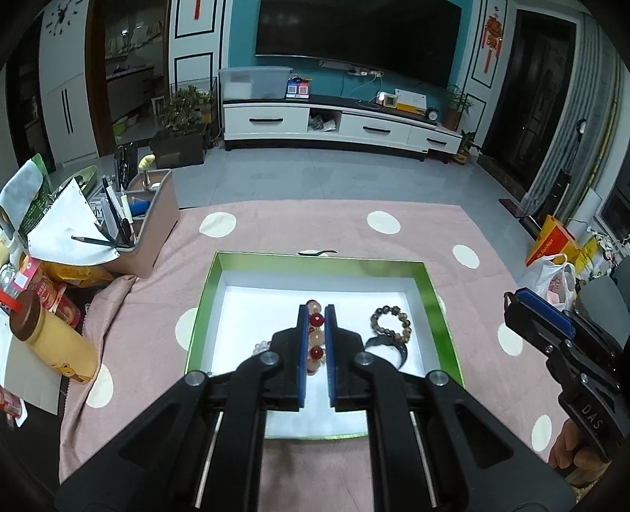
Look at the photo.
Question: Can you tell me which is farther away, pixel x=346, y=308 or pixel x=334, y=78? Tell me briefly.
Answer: Out of pixel x=346, y=308 and pixel x=334, y=78, the one further from the camera is pixel x=334, y=78.

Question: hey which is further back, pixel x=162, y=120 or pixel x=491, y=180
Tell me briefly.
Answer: Of pixel x=162, y=120 and pixel x=491, y=180, the one sitting further away is pixel x=491, y=180.

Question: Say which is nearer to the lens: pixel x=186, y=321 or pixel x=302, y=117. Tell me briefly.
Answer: In the depth comparison of pixel x=186, y=321 and pixel x=302, y=117, the closer one is pixel x=186, y=321.

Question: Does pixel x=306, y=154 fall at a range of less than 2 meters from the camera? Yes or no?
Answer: yes

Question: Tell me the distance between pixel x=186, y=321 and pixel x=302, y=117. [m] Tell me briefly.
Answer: Measured point to point, pixel x=186, y=321 and pixel x=302, y=117 are 1.62 meters apart.

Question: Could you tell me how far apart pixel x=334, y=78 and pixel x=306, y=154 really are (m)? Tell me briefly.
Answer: Taking depth into account, pixel x=334, y=78 and pixel x=306, y=154 are 0.72 meters apart.

